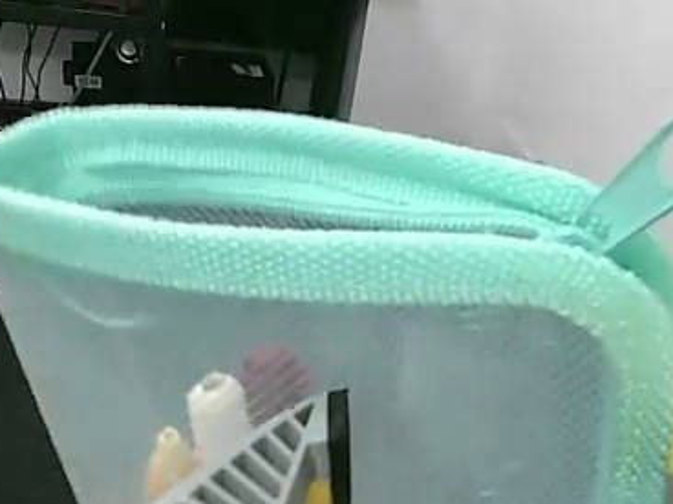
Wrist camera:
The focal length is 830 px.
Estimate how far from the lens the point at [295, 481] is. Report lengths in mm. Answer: Looks like 104 mm.
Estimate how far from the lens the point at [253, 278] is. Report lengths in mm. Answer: Looks like 131 mm.
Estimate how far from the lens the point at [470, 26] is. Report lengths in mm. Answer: Looks like 1835 mm.
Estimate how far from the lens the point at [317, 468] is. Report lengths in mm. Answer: Looks like 112 mm.
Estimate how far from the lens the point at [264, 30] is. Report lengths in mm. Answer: Looks like 1678 mm.
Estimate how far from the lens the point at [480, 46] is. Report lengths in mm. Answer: Looks like 1855 mm.
